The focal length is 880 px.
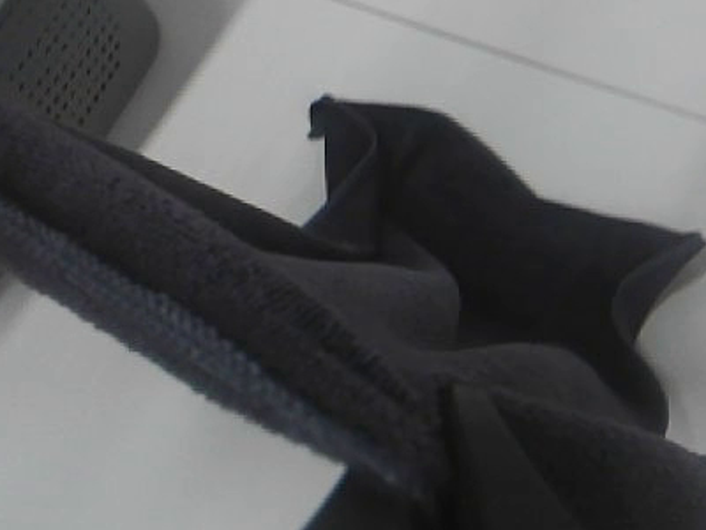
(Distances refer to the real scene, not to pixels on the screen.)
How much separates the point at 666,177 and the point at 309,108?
243 mm

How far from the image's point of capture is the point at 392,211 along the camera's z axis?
56.8cm

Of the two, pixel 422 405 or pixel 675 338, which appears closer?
pixel 422 405

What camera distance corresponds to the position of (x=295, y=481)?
53.7 centimetres

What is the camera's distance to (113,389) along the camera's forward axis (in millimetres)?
587

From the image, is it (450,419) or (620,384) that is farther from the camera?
(620,384)

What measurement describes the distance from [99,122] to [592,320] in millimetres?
356

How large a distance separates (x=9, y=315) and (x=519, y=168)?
35.4 cm

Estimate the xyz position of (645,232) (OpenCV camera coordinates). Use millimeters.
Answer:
(176, -20, 521)

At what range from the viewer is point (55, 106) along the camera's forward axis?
1.892 feet

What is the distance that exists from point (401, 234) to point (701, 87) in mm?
218

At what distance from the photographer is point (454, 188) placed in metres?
0.559

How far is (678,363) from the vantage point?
0.502 meters

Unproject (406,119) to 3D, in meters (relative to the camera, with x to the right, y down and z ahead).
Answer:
(0.036, -0.097, 0.585)

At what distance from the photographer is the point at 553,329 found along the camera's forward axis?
1.685 feet

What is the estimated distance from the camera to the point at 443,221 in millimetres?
553

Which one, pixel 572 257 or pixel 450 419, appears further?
pixel 572 257

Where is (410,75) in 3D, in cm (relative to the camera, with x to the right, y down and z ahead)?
(4.0, -13.2, 60.9)

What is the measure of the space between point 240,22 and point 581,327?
340 mm

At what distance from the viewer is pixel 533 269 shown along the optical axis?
1.735 ft

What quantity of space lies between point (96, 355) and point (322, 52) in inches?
10.15
